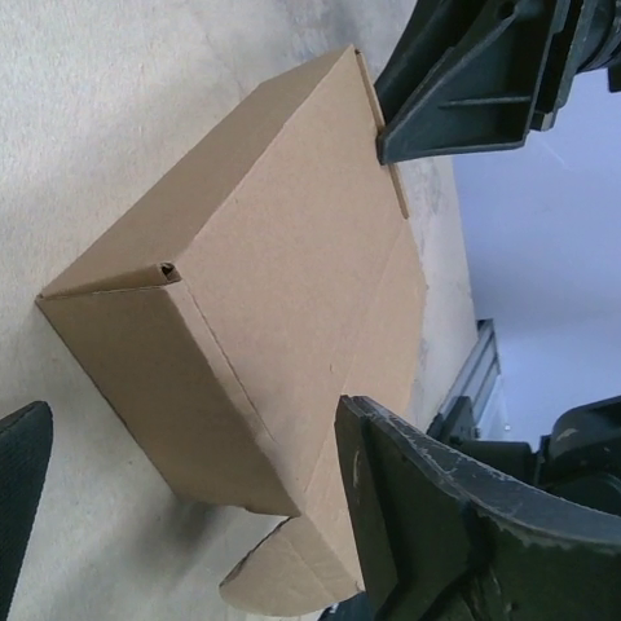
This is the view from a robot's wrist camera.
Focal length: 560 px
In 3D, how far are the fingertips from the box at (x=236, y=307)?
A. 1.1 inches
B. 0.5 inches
A.
